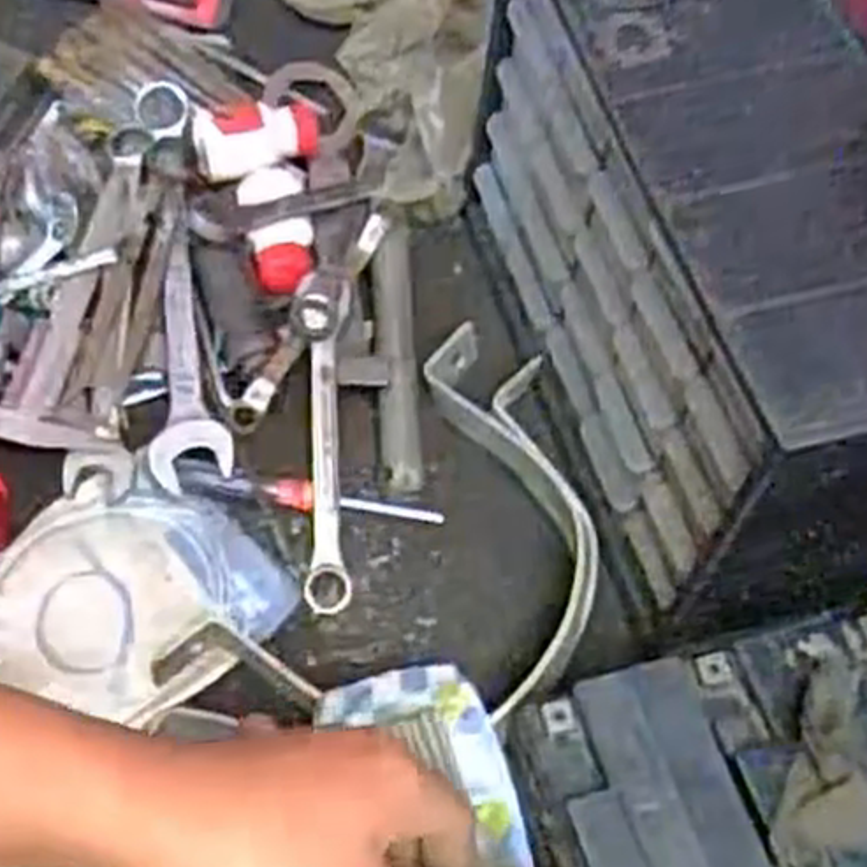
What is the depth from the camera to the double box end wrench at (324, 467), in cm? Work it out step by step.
Edges: (322, 273), (324, 618)
True size parallel to the image plane ≈ 17.8 cm
Size in the image = √((324 − 322)² + (618 − 273)²) = 345 px
Focal length ≈ 1290 px
Depth = focal length × true size ÷ size in the image = 1290 × 17.8 ÷ 345 = 66.6 cm
